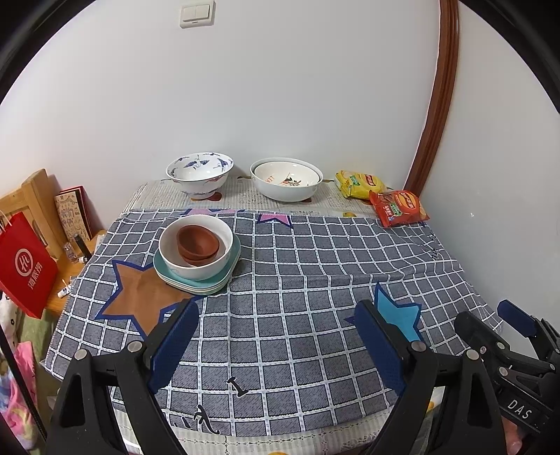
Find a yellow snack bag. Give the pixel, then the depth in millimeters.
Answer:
[359,184], 594 millimeters

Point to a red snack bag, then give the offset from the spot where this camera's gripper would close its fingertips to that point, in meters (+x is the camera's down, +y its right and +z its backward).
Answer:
[399, 208], offset (-0.130, 0.337, -0.388)

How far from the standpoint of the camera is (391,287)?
379 mm

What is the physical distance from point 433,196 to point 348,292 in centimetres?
60.9

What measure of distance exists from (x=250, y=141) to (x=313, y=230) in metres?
0.334

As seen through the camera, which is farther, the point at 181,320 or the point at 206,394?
the point at 206,394

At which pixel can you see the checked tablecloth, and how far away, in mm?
[298, 280], 353 mm

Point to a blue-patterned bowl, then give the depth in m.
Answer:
(200, 172), 0.583 m

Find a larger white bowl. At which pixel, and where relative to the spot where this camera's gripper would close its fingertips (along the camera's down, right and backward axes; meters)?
(286, 179), offset (-0.229, 0.030, -0.499)

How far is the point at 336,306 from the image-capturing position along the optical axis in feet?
1.127

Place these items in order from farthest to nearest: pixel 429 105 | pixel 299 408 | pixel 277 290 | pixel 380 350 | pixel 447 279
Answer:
pixel 429 105 > pixel 447 279 > pixel 277 290 > pixel 299 408 > pixel 380 350

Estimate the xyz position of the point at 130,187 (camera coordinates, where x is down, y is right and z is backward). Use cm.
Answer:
(-19.3, -50.1, -59.7)

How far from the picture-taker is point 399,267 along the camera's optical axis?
412 millimetres

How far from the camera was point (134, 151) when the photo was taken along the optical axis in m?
0.526

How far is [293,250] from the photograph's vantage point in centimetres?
43.2

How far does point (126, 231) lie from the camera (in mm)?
411

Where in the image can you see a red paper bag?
[25,266]

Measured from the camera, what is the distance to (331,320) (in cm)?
32.2

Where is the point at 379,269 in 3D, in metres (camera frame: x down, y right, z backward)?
(0.054, 0.214, -0.411)

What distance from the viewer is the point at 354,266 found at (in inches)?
16.37

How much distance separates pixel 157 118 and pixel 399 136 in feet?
2.622

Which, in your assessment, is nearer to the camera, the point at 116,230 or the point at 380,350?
the point at 380,350

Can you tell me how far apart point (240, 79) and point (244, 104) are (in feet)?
0.261
